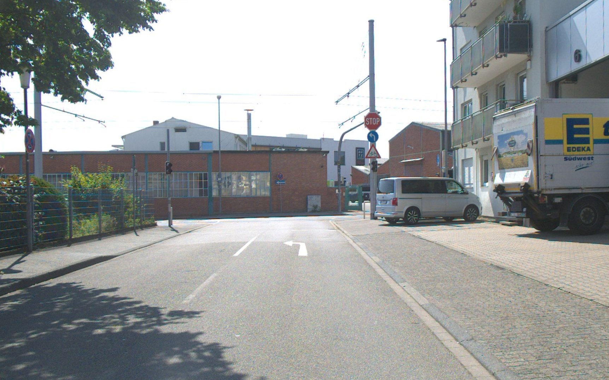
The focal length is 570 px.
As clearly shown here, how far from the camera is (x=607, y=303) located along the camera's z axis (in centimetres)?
690

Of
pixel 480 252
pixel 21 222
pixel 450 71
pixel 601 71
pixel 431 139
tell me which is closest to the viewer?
pixel 480 252

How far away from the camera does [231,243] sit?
17.5 m

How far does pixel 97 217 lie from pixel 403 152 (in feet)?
171

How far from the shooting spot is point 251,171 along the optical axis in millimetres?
48584

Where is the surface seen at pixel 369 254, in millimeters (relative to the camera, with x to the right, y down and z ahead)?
(1631, 1544, 14303)

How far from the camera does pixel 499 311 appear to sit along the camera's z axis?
6.98m

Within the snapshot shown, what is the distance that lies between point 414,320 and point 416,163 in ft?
197

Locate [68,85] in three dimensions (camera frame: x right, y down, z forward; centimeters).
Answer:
(-503, -212, 1236)

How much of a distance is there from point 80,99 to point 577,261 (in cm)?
1047

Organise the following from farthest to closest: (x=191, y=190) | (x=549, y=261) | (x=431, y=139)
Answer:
(x=431, y=139), (x=191, y=190), (x=549, y=261)

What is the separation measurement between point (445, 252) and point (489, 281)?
412cm

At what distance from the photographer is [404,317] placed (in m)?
7.15

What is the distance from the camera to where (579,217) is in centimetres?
1552

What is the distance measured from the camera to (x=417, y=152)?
214 ft

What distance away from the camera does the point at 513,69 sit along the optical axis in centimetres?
2241

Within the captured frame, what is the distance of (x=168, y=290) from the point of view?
919cm

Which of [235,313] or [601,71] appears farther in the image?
[601,71]

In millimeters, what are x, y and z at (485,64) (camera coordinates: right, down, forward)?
(7103, -4705, 22287)

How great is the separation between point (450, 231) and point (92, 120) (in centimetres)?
2270

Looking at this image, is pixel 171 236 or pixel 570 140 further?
pixel 171 236

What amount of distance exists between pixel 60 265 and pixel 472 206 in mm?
17886

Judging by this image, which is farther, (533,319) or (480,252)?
(480,252)
